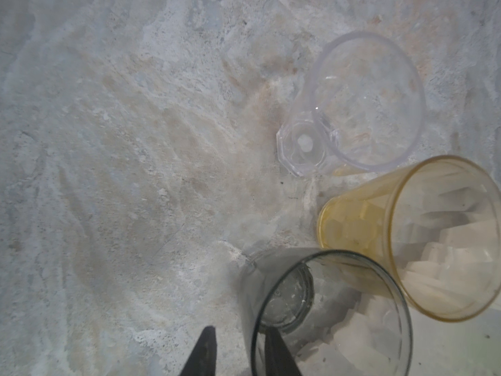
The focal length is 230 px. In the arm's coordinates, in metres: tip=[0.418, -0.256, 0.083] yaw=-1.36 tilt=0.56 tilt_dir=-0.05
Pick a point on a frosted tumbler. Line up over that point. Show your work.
Frosted tumbler: at (436, 234)
Spot straight below the gripper: (241, 339)
Offset right in the picture ~ 0.131 m
Offset up in the picture ~ 0.038 m
Picture right, in the arm's axes = (cos(yaw), sin(yaw)) = (cos(-1.36), sin(-1.36)) = (0.209, -0.978)
Picture up, in the arm's axes = (-sin(yaw), cos(yaw)) = (0.978, 0.209)
Move = offset right * picture right + offset up * picture up = 0.131 * (0.209, -0.978) + 0.038 * (0.978, 0.209) = (0.065, -0.120) m
Goal = tip + move = (0.418, -0.256) + (0.065, -0.120) = (0.483, -0.376) m
Distance to move = sqrt(0.065**2 + (-0.120)**2) = 0.136 m
Lined up already (within 0.02 m)? 0.136 >= 0.02, so no
